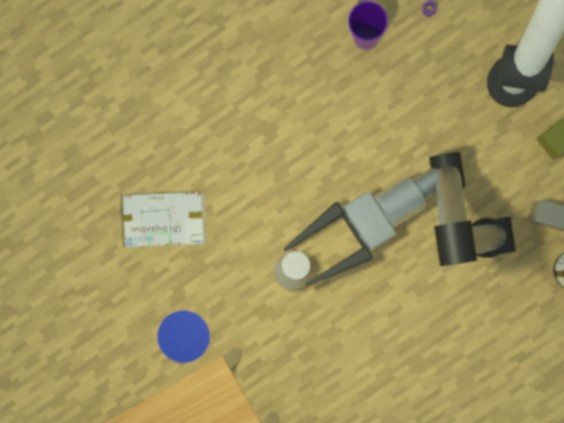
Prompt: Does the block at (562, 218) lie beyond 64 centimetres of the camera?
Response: yes

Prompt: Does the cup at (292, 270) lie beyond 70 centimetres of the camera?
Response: yes

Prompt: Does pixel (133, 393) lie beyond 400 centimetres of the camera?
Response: no

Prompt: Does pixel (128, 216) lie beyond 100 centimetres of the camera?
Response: yes

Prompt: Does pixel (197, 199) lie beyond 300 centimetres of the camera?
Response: no

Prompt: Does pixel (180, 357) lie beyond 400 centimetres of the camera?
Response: no

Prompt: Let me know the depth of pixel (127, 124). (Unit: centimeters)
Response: 158

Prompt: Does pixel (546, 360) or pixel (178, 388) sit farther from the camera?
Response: pixel (546, 360)

